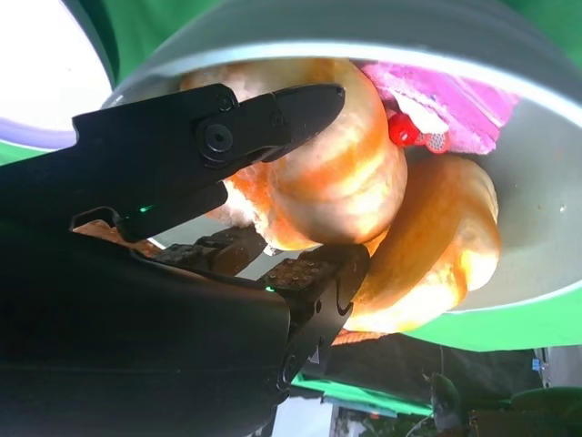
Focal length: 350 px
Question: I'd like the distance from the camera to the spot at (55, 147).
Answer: 25.6 centimeters

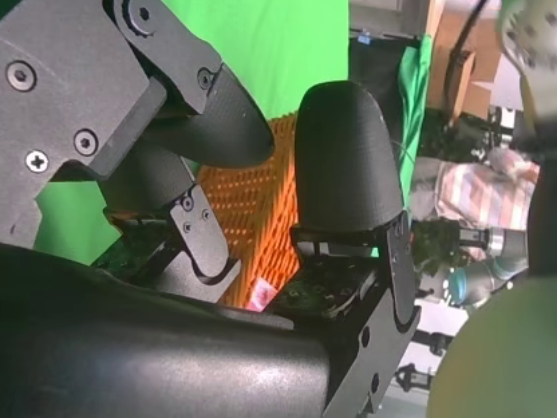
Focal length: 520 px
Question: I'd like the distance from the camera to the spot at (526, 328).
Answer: 25.3 centimeters

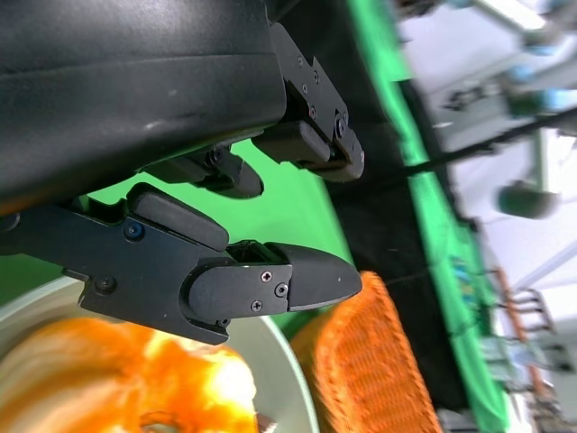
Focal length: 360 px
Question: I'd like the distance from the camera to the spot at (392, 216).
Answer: 81.4 centimeters

